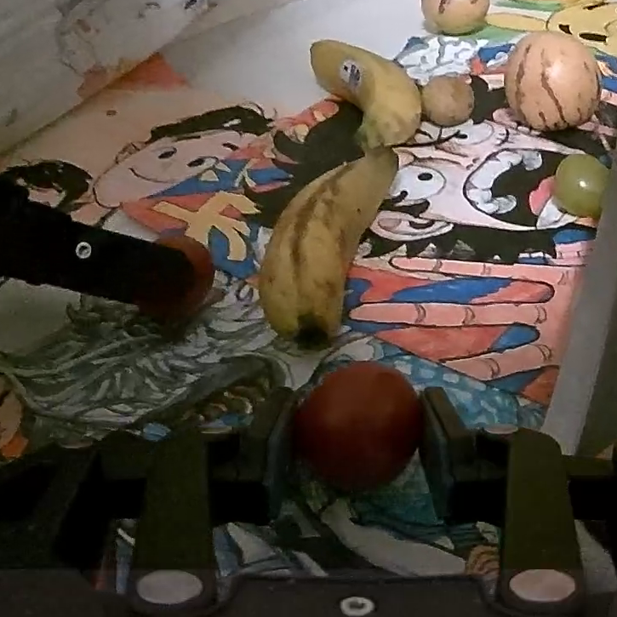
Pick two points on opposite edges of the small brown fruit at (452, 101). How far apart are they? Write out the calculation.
Physical span ≈ 2.7 cm
Edge pixels: (421, 101), (473, 101)
Span in the image = 473 − 421 = 52 px
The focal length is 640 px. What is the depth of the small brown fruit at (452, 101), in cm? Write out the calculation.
Depth = focal length × physical span / span in the image = 640 × 2.7 / 52 = 33.2 cm
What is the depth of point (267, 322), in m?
0.223
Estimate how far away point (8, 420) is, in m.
0.194
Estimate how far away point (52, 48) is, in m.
0.341
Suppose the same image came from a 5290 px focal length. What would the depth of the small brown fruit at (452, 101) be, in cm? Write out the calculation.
Depth = focal length × physical span / span in the image = 5290 × 2.7 / 52 = 274.7 cm
